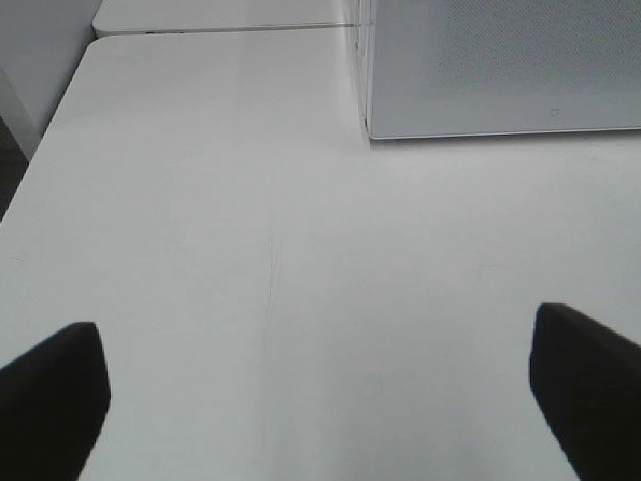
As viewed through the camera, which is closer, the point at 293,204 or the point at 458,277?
the point at 458,277

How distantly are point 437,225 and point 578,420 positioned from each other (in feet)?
1.241

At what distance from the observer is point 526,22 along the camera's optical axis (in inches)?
17.18

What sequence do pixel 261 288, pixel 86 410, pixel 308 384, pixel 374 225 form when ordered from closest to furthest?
pixel 86 410, pixel 308 384, pixel 261 288, pixel 374 225

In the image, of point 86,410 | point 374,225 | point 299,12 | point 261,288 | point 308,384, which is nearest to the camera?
point 86,410

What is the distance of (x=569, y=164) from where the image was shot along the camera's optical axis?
51.7cm

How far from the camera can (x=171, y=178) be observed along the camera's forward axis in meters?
0.523

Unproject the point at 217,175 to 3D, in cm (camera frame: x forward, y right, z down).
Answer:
(52.3, -10.2, -6.4)

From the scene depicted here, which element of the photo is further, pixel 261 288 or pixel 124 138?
pixel 124 138

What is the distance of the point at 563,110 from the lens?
509 mm

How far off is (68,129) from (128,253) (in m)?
0.198

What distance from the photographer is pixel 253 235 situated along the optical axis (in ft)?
1.561

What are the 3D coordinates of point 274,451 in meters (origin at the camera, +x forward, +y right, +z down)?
(0.360, -0.030, 0.140)

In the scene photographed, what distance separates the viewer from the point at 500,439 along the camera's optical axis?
1.185 feet

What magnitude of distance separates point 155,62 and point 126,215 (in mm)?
250

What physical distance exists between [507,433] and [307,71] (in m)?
0.447

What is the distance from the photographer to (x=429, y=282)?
439 millimetres

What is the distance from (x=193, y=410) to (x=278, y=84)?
38.5 centimetres

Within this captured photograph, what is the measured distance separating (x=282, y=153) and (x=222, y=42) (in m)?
0.228

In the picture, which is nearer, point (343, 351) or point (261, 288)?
point (343, 351)

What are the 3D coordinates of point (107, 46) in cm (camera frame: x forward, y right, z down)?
(67.5, -27.2, -24.7)

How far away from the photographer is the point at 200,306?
432 millimetres

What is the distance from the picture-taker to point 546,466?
1.148 ft
